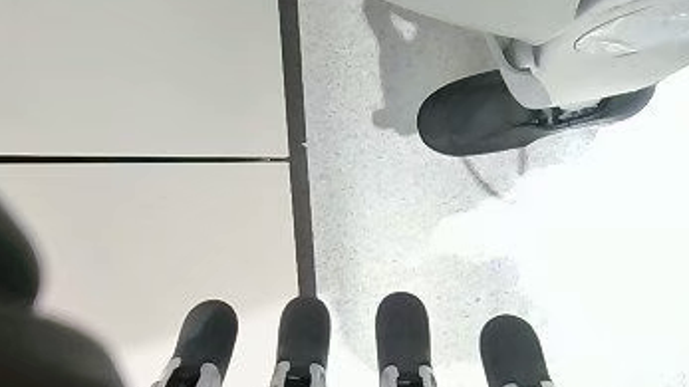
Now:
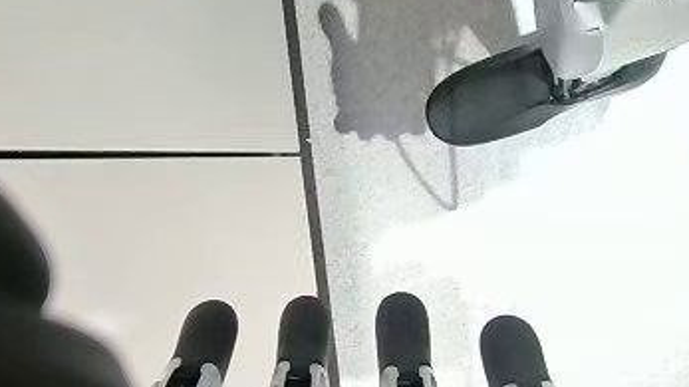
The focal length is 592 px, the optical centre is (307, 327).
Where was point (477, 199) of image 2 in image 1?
[471, 208]
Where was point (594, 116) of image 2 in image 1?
[582, 141]
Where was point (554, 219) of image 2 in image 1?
[537, 236]
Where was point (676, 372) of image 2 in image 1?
out of view
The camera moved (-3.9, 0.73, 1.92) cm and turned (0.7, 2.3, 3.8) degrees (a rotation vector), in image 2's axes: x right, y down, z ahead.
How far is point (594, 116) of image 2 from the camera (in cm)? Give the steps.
Match in image 1: (582, 141)
Lens distortion: small
Without the rotation = (582, 141) rotated by (-0.7, -2.3, -3.8) degrees = (540, 135)
Parallax in x = 540 − 594 = -54 px
Pixels from centre = 540 − 307 = 233 px
Depth = (focal length × move right − pixels from centre × move ahead) ÷ parallax = (592 × (-3.9) − 233 × 1.92) ÷ (-54) = (-2308.8 − 447.36) ÷ (-54) = -2756.16 ÷ (-54) = 51.0 cm
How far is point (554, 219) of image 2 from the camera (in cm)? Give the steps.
Match in image 1: (537, 236)
Lens distortion: small
Without the rotation = (537, 236) rotated by (-0.7, -2.3, -3.8) degrees = (504, 231)
Parallax in x = 504 − 554 = -50 px
Pixels from centre = 504 − 307 = 197 px
Depth = (focal length × move right − pixels from centre × move ahead) ÷ parallax = (592 × (-3.9) − 197 × 1.92) ÷ (-50) = (-2308.8 − 378.24) ÷ (-50) = -2687.04 ÷ (-50) = 53.7 cm
